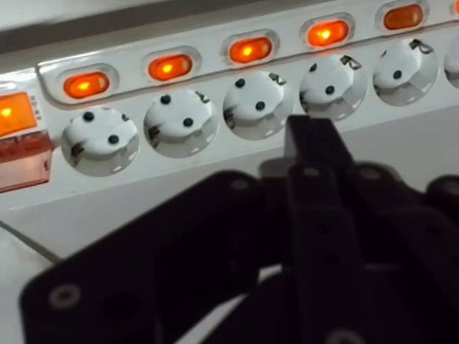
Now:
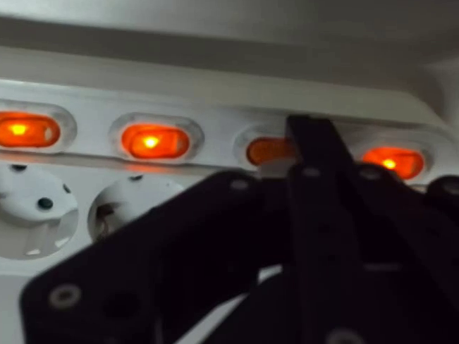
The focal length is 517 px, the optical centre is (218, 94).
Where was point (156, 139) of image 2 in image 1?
[328, 31]
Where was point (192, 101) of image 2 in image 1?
[344, 0]
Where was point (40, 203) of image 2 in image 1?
[257, 106]
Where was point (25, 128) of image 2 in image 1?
[250, 49]
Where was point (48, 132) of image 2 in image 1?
[264, 47]
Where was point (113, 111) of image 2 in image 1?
[298, 22]
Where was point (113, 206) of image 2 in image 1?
[306, 90]
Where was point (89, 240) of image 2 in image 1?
[303, 111]
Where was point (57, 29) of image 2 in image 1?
out of view
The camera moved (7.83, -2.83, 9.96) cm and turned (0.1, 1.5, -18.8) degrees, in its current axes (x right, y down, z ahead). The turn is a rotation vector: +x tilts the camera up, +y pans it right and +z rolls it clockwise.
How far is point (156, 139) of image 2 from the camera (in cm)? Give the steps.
In image 1: (328, 31)
Lens distortion: small
Corrected for the turn = (328, 31) rotated by (-0.1, -1.5, 18.8) degrees = (328, 69)
Disparity in x = 328 - 156 = 172 px
Pixels from centre = 328 - 218 = 110 px
Depth = (focal length · move right - pixels from centre · move ahead) / disparity = (517 · 7.83 - 110 · 9.96) / 172 = (4048.11 - 1095.6) / 172 = 2952.51 / 172 = 17.2 cm
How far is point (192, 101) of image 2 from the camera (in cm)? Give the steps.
In image 1: (344, 0)
Lens distortion: small
Corrected for the turn = (344, 0) rotated by (-0.1, -1.5, 18.8) degrees = (353, 45)
Disparity in x = 353 - 192 = 161 px
Pixels from centre = 353 - 218 = 135 px
Depth = (focal length · move right - pixels from centre · move ahead) / disparity = (517 · 7.83 - 135 · 9.96) / 161 = (4048.11 - 1344.6) / 161 = 2703.51 / 161 = 16.8 cm
